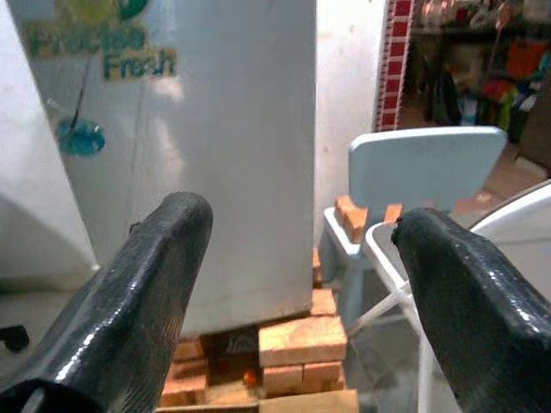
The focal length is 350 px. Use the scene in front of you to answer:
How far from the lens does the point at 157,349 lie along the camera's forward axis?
6.9 centimetres

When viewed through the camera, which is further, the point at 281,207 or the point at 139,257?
the point at 281,207

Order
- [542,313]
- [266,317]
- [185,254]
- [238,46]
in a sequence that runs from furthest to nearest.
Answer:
[266,317] > [238,46] > [185,254] > [542,313]

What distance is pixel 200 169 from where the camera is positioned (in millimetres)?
617

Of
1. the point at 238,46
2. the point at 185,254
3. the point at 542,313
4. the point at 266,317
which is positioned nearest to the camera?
the point at 542,313

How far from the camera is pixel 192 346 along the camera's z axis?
88.8cm

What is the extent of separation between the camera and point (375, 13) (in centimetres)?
93.2

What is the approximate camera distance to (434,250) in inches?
3.26

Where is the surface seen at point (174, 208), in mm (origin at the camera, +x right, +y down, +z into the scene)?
(-25, 1, 88)

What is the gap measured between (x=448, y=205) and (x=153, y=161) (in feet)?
2.274

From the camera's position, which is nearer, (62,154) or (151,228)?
(151,228)

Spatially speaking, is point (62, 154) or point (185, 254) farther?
point (62, 154)

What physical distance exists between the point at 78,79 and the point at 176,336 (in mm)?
556

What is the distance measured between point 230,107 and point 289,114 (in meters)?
0.103

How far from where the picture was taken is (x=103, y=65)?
0.513 meters

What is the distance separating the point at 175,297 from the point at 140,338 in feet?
0.049

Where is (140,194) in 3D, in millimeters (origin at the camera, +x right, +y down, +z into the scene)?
(-239, -16, 617)

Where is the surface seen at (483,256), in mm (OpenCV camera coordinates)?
(43, 11, 71)

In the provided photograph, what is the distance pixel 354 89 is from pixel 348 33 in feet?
0.488

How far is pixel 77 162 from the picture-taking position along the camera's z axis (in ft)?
1.879

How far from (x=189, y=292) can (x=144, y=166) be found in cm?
55.1

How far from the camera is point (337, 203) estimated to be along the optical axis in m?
1.042

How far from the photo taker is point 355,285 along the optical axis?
943 mm
